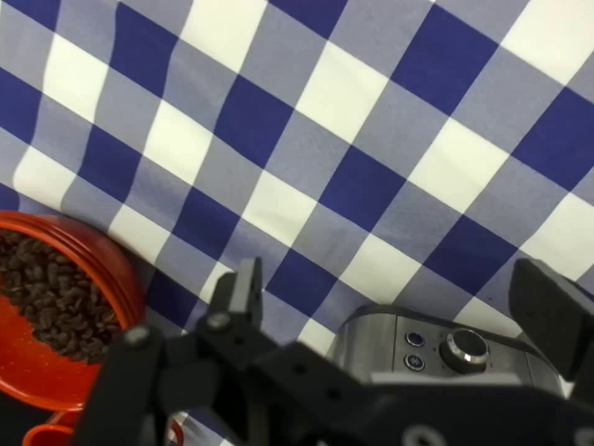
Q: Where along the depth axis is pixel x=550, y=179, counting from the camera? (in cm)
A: 26.0 centimetres.
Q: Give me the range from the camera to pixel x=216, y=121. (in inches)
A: 11.7 inches.
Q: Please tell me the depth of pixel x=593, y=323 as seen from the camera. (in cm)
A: 12.3 centimetres.
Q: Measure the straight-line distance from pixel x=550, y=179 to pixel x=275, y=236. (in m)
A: 0.176 metres.
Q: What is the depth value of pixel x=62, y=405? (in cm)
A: 34.6 centimetres.
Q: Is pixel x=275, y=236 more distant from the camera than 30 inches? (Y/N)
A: N.
